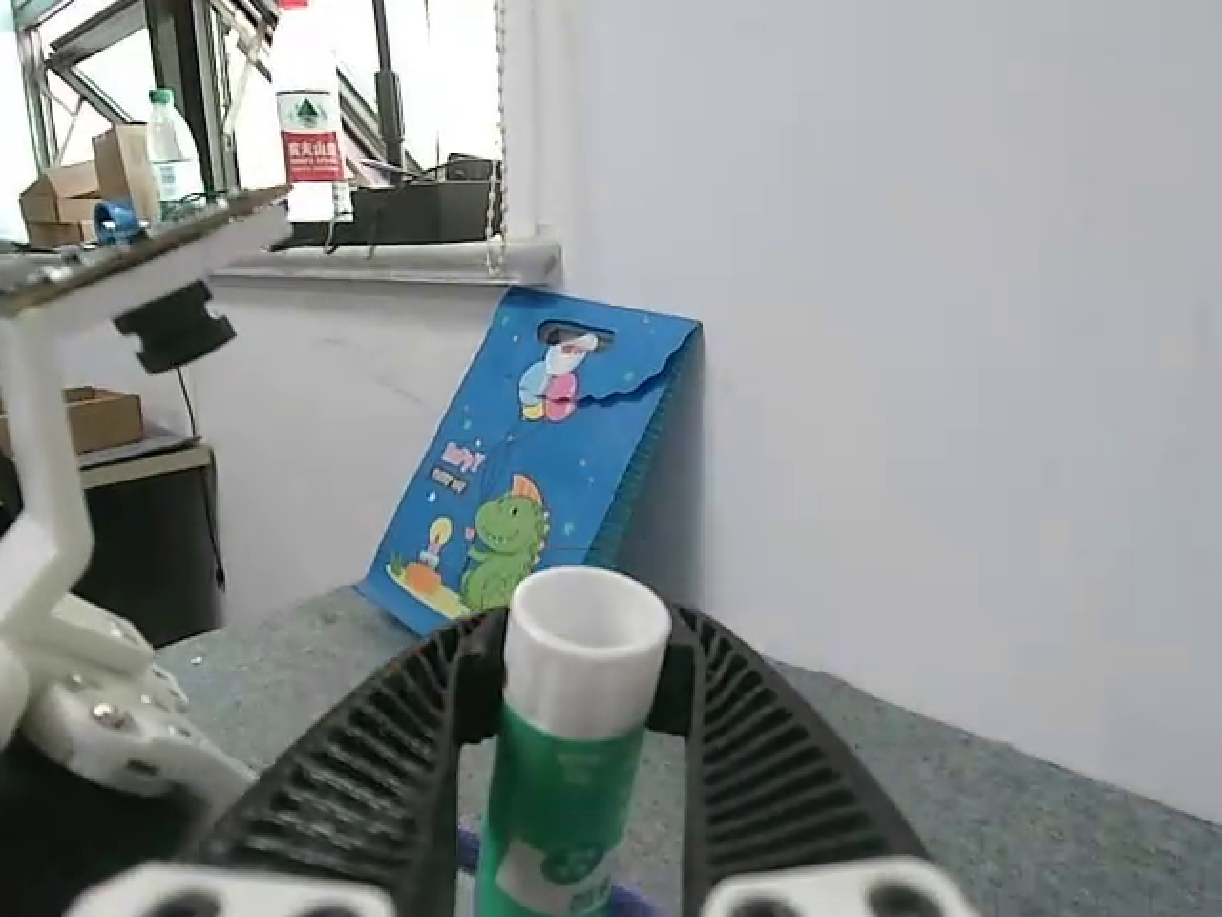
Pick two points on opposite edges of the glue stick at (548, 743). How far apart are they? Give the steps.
Actual span ≈ 2.0 cm
Opposite edges: (496, 736), (640, 756)
Apparent span = √((640 - 496)² + (756 - 736)²) = 145 px
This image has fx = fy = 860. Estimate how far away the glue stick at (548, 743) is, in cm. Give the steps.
Distance = focal length × actual span / apparent span = 860 × 2.0 / 145 = 11.9 cm
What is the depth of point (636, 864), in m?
0.393
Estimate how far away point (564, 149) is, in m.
0.618
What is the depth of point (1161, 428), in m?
0.397
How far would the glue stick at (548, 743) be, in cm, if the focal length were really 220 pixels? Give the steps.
Distance = focal length × actual span / apparent span = 220 × 2.0 / 145 = 3.0 cm
